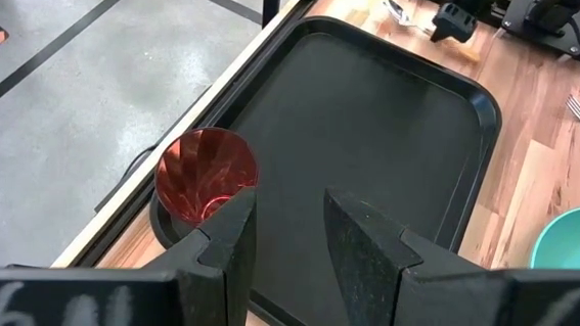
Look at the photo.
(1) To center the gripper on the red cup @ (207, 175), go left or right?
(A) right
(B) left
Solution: B
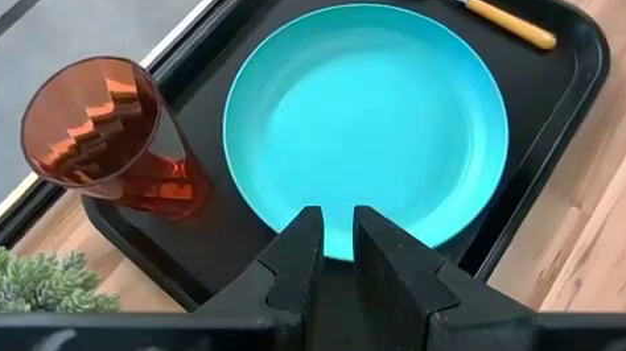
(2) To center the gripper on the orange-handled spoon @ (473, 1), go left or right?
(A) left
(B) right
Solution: B
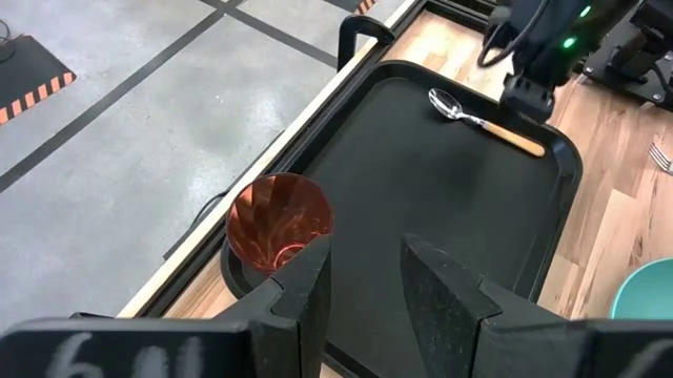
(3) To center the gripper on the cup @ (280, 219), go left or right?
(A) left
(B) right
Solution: A
